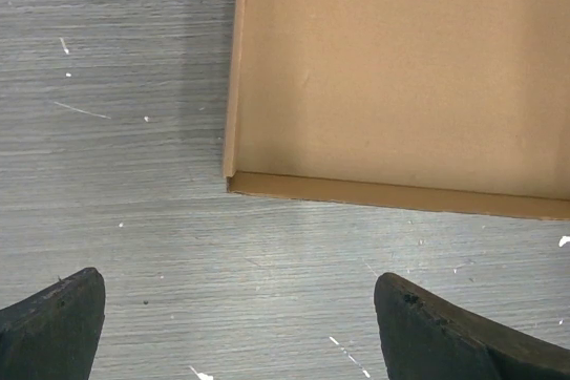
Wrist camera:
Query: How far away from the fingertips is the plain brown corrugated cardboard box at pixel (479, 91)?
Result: about 9.7 in
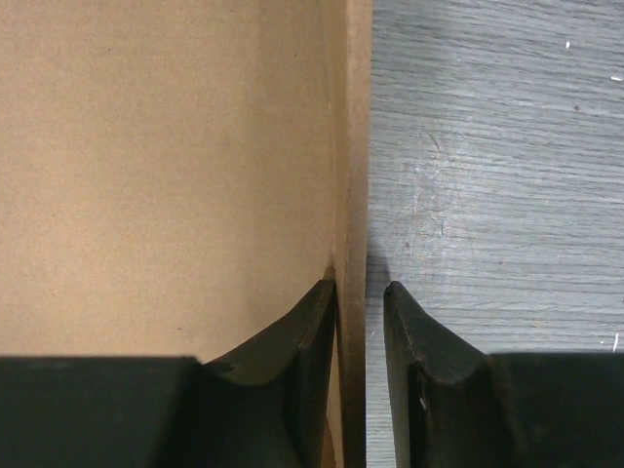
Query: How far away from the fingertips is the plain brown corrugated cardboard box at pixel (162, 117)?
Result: about 3.3 in
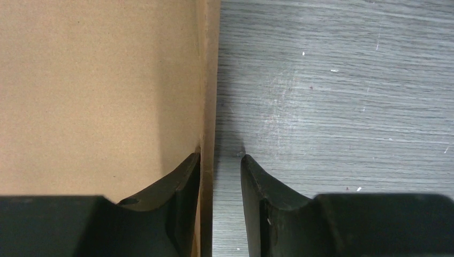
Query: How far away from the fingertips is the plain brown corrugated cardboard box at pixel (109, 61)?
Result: about 3.4 in
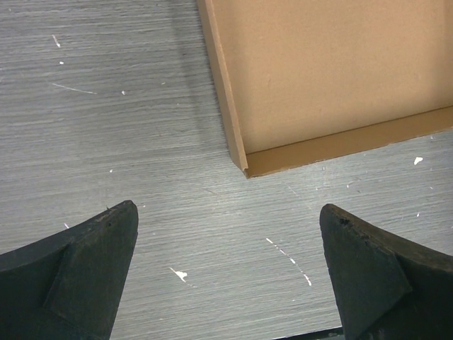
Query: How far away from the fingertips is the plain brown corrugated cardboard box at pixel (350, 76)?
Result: about 8.7 in
